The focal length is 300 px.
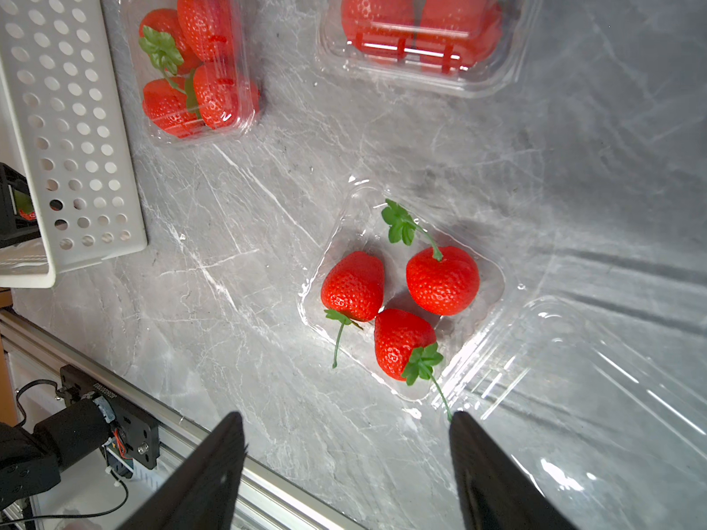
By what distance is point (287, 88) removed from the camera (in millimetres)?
207

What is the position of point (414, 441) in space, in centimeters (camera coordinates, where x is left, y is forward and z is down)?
(-4.5, 22.4, 12.2)

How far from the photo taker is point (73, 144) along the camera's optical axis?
0.785 ft

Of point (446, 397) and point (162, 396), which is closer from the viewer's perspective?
point (446, 397)

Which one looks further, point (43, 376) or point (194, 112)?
point (43, 376)

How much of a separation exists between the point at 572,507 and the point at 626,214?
16.8 cm

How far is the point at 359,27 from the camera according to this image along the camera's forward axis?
5.76 inches

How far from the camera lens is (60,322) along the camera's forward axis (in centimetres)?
41.6

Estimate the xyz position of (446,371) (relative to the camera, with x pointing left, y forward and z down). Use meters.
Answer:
(-0.063, 0.204, 0.067)

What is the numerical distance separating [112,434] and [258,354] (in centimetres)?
28.8

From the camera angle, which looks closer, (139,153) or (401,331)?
(401,331)

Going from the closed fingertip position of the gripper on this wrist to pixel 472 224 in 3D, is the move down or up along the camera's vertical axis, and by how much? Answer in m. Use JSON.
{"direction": "up", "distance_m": 0.071}

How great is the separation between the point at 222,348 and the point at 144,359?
0.446 ft

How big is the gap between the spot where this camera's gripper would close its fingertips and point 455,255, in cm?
10.6

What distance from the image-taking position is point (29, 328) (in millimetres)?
465

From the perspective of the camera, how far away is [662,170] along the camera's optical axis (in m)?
0.14

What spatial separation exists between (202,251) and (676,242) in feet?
1.05

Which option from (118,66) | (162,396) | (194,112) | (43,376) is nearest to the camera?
(194,112)

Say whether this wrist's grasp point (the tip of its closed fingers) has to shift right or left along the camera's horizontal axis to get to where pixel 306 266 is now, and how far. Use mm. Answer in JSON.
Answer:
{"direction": "left", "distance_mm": 35}

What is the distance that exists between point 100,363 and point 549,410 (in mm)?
503

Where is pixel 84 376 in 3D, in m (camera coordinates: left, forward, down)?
(0.374, 0.408, 0.145)

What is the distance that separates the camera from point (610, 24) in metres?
0.14

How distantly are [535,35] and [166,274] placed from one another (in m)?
0.34

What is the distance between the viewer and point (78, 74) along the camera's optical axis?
24.1 centimetres

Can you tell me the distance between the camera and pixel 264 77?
0.21 m

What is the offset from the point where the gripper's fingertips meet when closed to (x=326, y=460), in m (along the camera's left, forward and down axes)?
(0.022, 0.167, 0.111)

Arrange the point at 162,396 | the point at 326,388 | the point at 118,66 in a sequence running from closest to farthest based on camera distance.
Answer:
the point at 326,388 → the point at 118,66 → the point at 162,396
